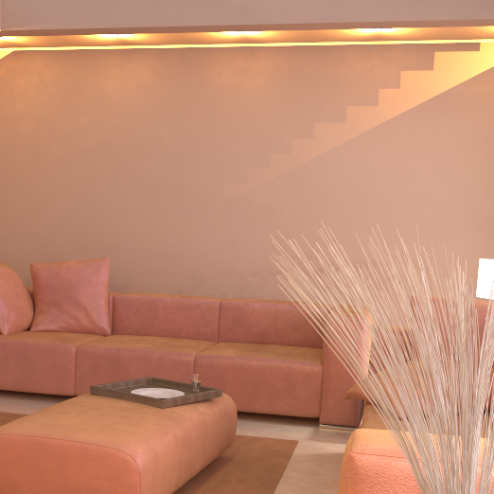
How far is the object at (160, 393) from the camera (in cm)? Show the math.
Endpoints: (131, 391), (184, 395)
Actual size ~ 23.9 cm
Size in the image = sqrt((184 - 131)**2 + (395 - 391)**2) = 53 px
Focal length ~ 840 px
Depth = focal length * actual size / size in the image = 840 * 23.9 / 53 = 378.8 cm
